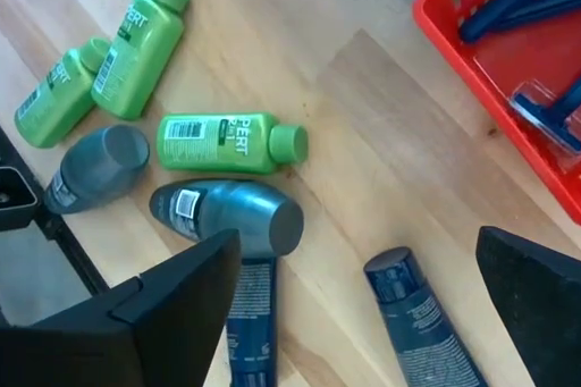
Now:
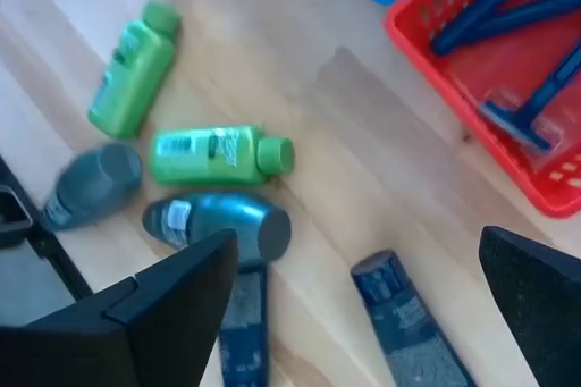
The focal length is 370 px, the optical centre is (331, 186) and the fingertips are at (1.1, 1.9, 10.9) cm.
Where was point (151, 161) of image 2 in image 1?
[159, 145]
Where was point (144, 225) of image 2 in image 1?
[151, 210]
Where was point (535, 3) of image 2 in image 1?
out of view
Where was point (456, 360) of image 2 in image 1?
[470, 362]
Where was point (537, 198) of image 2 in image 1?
[568, 202]
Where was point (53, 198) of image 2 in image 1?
[58, 178]
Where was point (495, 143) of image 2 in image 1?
[524, 140]
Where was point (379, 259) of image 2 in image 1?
[395, 257]
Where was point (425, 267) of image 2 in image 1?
[442, 266]
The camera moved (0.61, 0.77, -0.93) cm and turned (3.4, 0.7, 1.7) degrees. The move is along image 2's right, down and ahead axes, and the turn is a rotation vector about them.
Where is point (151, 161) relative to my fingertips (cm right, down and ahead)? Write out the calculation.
Match in image 1: (159, 145)
Lens distortion: small
Corrected for the turn = (159, 145) rotated by (-3.4, -0.7, -1.7) degrees = (153, 172)
Disparity in y = 172 - 161 = 11 px
Pixels from centre = 172 - 186 = -14 px
Depth = (focal length * move down - pixels from centre * move ahead) / disparity = (370 * 0.77 - (-14) * (-0.93)) / 11 = (284.9 - 13.02) / 11 = 271.88 / 11 = 24.7 cm
Right of the camera = (x - centre x) * depth / focal length = (151 - 331) * 24.7 / 370 = -12.0 cm
Down from the camera = (y - centre y) * depth / focal length = (161 - 186) * 24.7 / 370 = -1.7 cm
Offset = (right, down, depth) - fingertips = (-12.0, -1.7, 24.7) - (1.1, 1.9, 10.9) = (-13.1, -3.6, 13.8) cm
Between the fingers? no
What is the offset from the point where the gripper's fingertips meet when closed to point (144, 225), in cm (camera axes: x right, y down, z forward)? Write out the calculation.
Match in image 1: (151, 210)
Lens distortion: small
Corrected for the turn = (151, 210) rotated by (-3.4, -0.7, -1.7) degrees = (145, 238)
Disparity in y = 238 - 225 = 13 px
Pixels from centre = 238 - 186 = 52 px
Depth = (focal length * move down - pixels from centre * move ahead) / disparity = (370 * 0.77 - 52 * (-0.93)) / 13 = (284.9 - (-48.36)) / 13 = 333.26 / 13 = 25.6 cm
Right of the camera = (x - centre x) * depth / focal length = (144 - 331) * 25.6 / 370 = -12.9 cm
Down from the camera = (y - centre y) * depth / focal length = (225 - 186) * 25.6 / 370 = 2.7 cm
Offset = (right, down, depth) - fingertips = (-12.9, 2.7, 25.6) - (1.1, 1.9, 10.9) = (-14.0, 0.8, 14.7) cm
Between the fingers? no
